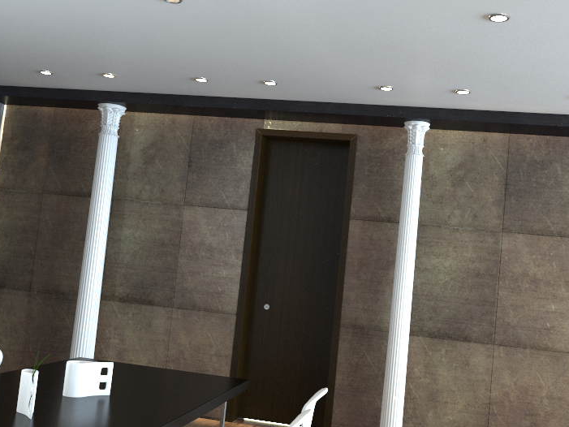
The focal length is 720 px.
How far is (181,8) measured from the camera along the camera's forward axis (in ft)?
14.6

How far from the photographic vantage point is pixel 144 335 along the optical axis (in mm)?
6999

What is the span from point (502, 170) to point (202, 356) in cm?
328

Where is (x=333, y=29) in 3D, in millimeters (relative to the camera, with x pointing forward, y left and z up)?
(4555, -308, 1162)

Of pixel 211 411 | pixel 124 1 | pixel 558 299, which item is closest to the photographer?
pixel 124 1

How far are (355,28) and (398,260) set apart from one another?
2.49 meters

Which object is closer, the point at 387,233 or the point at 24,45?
the point at 24,45

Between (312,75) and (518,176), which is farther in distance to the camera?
(518,176)

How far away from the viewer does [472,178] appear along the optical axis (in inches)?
259

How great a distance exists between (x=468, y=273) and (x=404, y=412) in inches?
54.1

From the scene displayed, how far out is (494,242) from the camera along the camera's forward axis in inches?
255

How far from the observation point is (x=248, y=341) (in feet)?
23.1

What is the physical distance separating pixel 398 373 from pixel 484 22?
3.22m

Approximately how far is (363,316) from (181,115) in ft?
8.69

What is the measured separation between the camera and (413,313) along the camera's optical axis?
6549 millimetres

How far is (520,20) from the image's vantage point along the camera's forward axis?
4.11 m

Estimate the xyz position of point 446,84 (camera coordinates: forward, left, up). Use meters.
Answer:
(5.53, -1.24, 0.99)

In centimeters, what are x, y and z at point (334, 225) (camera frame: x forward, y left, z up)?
(700, -48, -11)

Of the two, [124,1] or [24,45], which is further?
[24,45]

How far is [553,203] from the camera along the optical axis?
253 inches

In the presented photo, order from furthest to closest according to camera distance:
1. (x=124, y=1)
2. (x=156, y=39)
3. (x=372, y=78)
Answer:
(x=372, y=78)
(x=156, y=39)
(x=124, y=1)

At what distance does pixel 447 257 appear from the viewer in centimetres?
654

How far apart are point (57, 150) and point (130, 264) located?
4.69 feet
